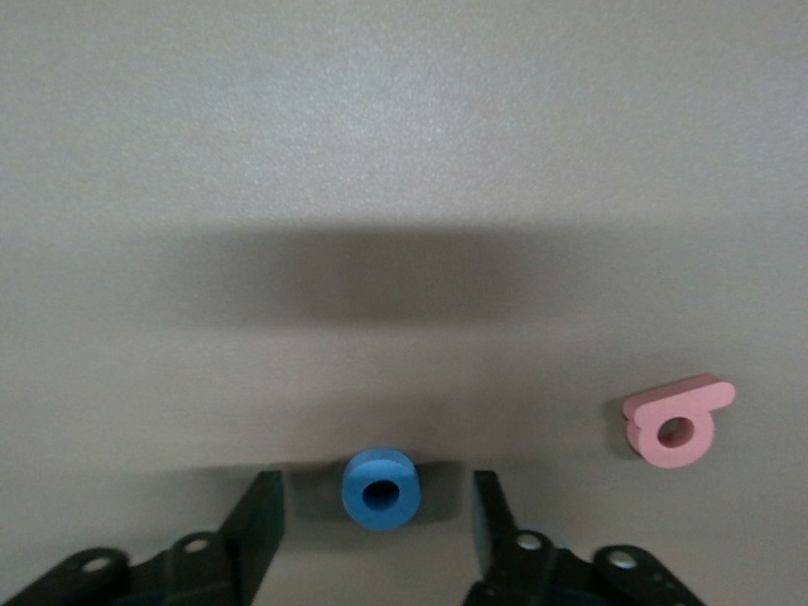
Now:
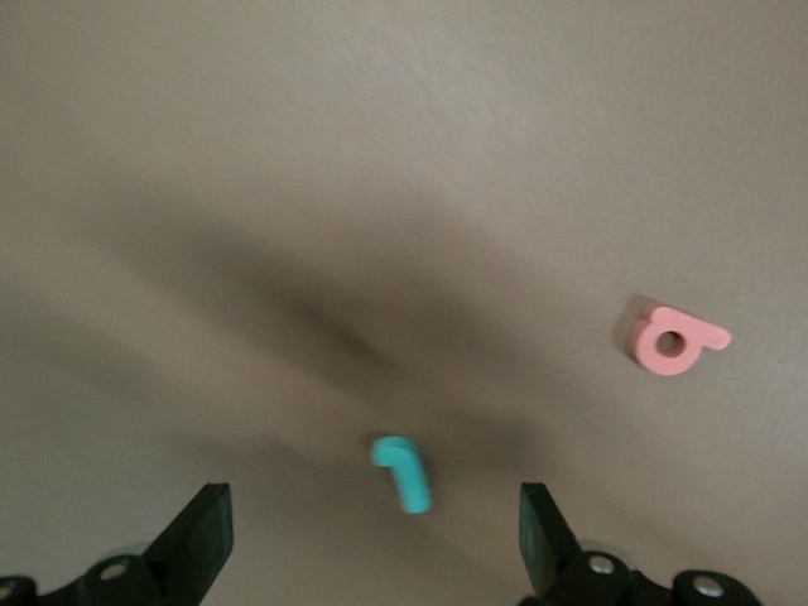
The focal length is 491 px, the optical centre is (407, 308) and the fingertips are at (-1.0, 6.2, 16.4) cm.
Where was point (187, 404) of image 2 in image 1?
out of view
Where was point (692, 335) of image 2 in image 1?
[691, 410]
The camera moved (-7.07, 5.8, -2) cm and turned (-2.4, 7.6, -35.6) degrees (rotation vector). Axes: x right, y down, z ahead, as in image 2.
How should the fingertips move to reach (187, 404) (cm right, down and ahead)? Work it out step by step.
Same point in image 1: out of view, so can't triangulate
Estimated depth ~ 19.5 cm
Right of the camera = (x - centre x) * depth / focal length = (187 - 407) * 19.5 / 491 = -8.7 cm
Down from the camera = (y - centre y) * depth / focal length = (404 - 308) * 19.5 / 491 = 3.8 cm
From the fingertips = (right, down, depth) - fingertips = (-8.7, 3.8, 19.5) - (-1.0, 6.2, 16.4) = (-7.7, -2.4, 3.1) cm
Is that point where the fingertips would close? no
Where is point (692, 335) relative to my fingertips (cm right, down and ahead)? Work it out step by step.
Same point in image 1: (691, 410)
Lens distortion: small
With the camera's turn undone = (691, 410) rotated by (2.4, -7.6, 35.6) degrees = (514, 503)
Parallax in x = 514 - 692 = -178 px
Pixels from centre = 514 - 407 = 107 px
Depth = (focal length * move right - pixels from centre * move ahead) / parallax = (491 * (-7.07) - 107 * (-2)) / (-178) = (-3471.37 - (-214)) / (-178) = -3257.37 / (-178) = 18.3 cm
Right of the camera = (x - centre x) * depth / focal length = (692 - 407) * 18.3 / 491 = 10.6 cm
Down from the camera = (y - centre y) * depth / focal length = (335 - 308) * 18.3 / 491 = 1.0 cm
From the fingertips = (right, down, depth) - fingertips = (10.6, 1.0, 18.3) - (-1.0, 6.2, 16.4) = (11.6, -5.2, 1.9) cm
Is that point where the fingertips would close? no
